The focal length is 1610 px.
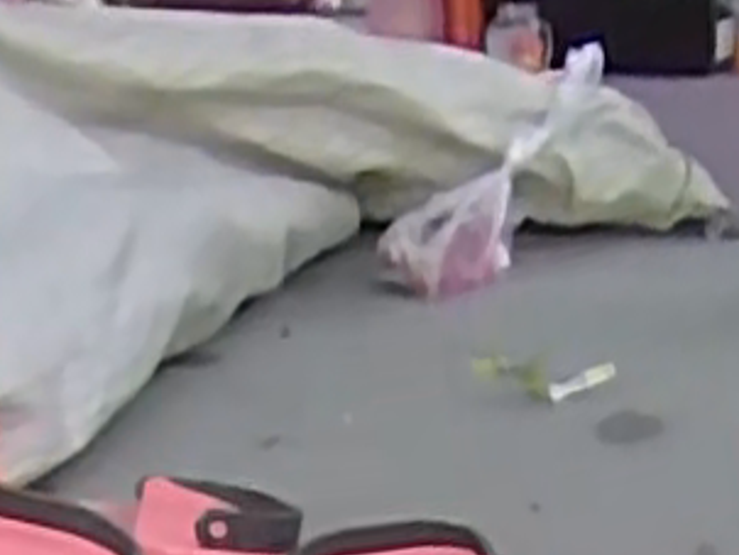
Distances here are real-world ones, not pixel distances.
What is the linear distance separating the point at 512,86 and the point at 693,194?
14.1 centimetres

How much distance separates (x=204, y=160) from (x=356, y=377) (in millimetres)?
178

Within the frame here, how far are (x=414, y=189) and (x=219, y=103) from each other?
5.69 inches

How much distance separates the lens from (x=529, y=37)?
168.9 cm

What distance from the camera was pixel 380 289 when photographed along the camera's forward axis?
0.992 meters

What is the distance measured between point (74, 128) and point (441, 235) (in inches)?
8.83

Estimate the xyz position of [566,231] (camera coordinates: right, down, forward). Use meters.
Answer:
(0.129, -0.031, 1.054)

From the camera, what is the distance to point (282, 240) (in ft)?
3.200

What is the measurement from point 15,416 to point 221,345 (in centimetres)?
21.0

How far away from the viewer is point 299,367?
91.3cm

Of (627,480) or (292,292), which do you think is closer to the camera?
(627,480)

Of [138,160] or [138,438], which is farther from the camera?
[138,160]

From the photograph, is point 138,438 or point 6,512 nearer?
point 6,512

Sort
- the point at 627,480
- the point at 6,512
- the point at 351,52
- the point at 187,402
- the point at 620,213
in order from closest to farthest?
the point at 6,512 < the point at 627,480 < the point at 187,402 < the point at 351,52 < the point at 620,213

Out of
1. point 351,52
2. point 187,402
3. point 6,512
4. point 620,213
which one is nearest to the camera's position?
point 6,512

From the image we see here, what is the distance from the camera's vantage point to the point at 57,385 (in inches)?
29.67

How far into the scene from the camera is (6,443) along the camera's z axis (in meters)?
0.711

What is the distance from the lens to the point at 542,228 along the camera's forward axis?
1042 mm

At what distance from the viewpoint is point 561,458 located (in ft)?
2.459

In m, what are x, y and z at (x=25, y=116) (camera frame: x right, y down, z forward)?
(-0.194, -0.091, 0.944)

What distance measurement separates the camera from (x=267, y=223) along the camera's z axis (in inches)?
38.53

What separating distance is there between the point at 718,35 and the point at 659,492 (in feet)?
3.317

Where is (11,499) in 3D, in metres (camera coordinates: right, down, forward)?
(-0.120, 0.075, 0.551)
